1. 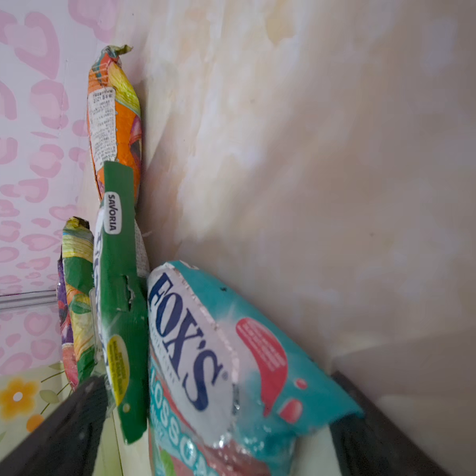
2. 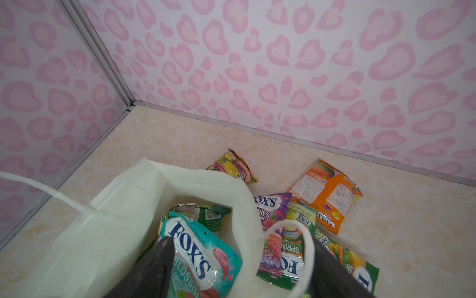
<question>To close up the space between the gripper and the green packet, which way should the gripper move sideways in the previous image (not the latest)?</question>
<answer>Left</answer>
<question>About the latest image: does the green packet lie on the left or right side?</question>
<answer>Right</answer>
